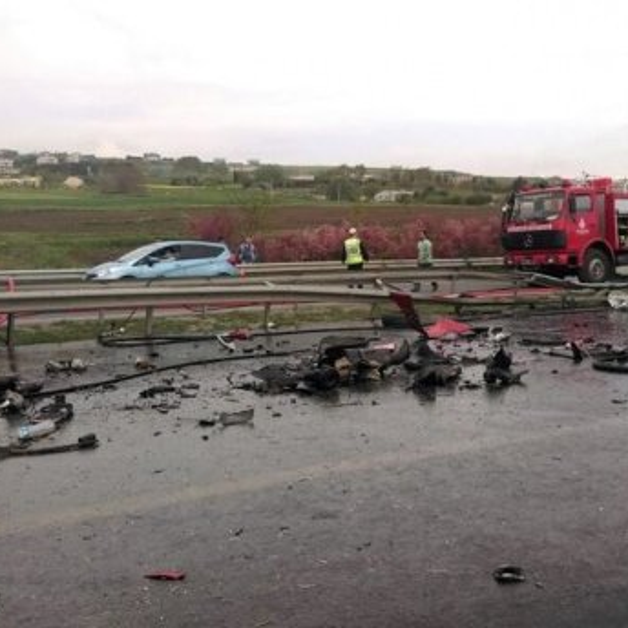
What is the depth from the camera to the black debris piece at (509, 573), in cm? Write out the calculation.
Opposite edges: (492, 575), (525, 573)
Real size parallel to the image plane ≈ 14.2 cm
Size in pixels = √((525 − 492)² + (575 − 573)²) = 33 px
Focal length ≈ 920 px
Depth = focal length × real size ÷ size in pixels = 920 × 14.2 ÷ 33 = 395.9 cm
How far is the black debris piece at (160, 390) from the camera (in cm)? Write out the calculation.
Opposite edges: (138, 395), (174, 386)
Real size parallel to the image plane ≈ 34.9 cm
Size in pixels = √((174 − 138)² + (395 − 386)²) = 37 px
Depth = focal length × real size ÷ size in pixels = 920 × 34.9 ÷ 37 = 867.8 cm
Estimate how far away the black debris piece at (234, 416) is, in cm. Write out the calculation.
Opposite edges: (218, 421), (254, 414)
Real size parallel to the image plane ≈ 29.2 cm
Size in pixels = √((254 − 218)² + (421 − 414)²) = 37 px
Depth = focal length × real size ÷ size in pixels = 920 × 29.2 ÷ 37 = 726.1 cm
